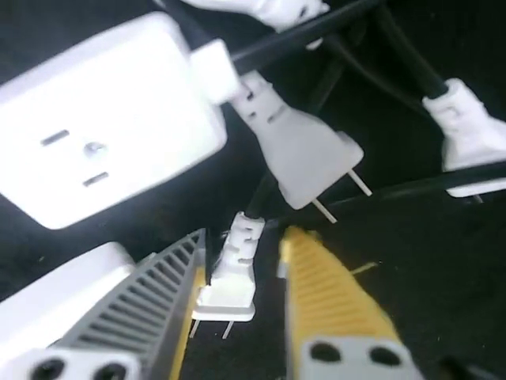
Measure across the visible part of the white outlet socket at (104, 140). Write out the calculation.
Physical size ≈ 3.3 cm
Endpoints: (61, 54), (132, 195)
Size in pixels = √((132 − 61)² + (195 − 54)²) = 158 px
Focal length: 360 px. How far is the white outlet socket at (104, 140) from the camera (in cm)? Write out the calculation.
Depth = focal length × physical size ÷ size in pixels = 360 × 3.3 ÷ 158 = 7.5 cm
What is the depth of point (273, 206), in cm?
11.9
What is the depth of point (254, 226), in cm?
11.4
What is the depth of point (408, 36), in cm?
9.0
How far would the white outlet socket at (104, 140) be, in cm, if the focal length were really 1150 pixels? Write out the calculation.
Depth = focal length × physical size ÷ size in pixels = 1150 × 3.3 ÷ 158 = 24.0 cm
